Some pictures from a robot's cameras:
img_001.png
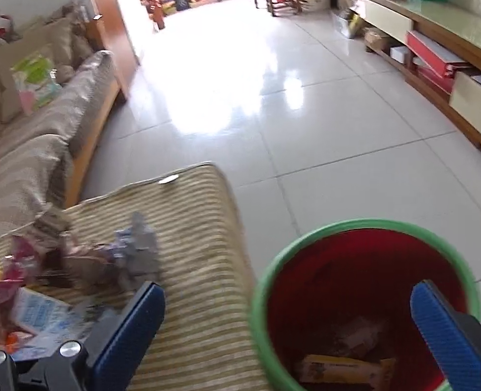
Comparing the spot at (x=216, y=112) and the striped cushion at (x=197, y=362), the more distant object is the spot at (x=216, y=112).
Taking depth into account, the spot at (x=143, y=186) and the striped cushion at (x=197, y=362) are 28.0 centimeters apart.
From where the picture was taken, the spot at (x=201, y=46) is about 226.4 centimeters away.
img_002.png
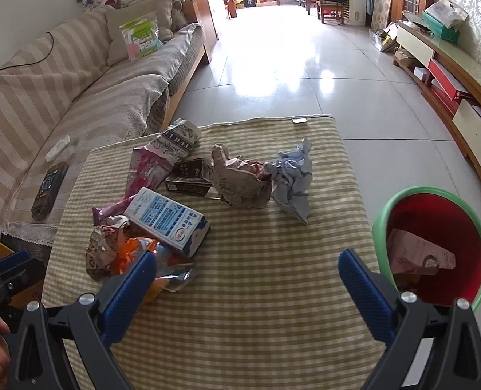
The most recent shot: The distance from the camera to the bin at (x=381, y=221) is 26.1 centimeters.
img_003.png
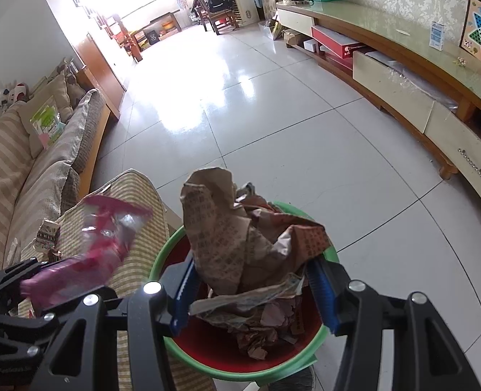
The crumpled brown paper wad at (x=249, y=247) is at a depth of 8.5 centimeters.
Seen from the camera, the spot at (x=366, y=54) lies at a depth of 72.6 centimeters.
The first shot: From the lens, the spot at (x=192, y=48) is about 228.4 centimeters away.
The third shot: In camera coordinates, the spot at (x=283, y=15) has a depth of 116.7 centimeters.
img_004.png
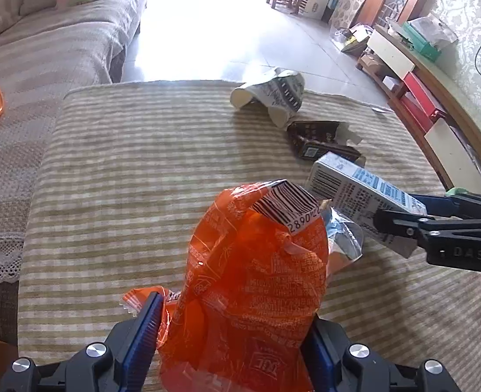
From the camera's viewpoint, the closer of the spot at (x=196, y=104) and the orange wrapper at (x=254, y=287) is the orange wrapper at (x=254, y=287).
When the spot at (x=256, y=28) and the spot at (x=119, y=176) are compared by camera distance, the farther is the spot at (x=256, y=28).
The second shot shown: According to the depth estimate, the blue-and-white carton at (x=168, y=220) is 26.3 centimeters from the camera.
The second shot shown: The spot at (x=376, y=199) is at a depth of 73.3 centimeters.
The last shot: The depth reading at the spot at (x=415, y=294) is 22.2 centimeters.
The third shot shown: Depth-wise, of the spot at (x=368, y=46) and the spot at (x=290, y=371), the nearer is the spot at (x=290, y=371).
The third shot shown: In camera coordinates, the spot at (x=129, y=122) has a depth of 153.2 centimeters.
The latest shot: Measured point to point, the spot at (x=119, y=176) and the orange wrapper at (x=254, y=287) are 18.4 centimeters apart.
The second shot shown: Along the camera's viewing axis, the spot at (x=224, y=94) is 128.1 centimeters out.
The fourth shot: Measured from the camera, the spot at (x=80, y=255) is 17.7 centimeters away.
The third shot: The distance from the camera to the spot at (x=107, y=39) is 179.6 centimeters.
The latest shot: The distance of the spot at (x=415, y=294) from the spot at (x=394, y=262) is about 4.2 centimeters.
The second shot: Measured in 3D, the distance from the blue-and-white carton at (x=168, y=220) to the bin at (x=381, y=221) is 28.0 centimeters.
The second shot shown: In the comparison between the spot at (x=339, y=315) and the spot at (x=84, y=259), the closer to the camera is the spot at (x=339, y=315).
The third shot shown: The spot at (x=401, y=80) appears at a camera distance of 60.0 centimeters.
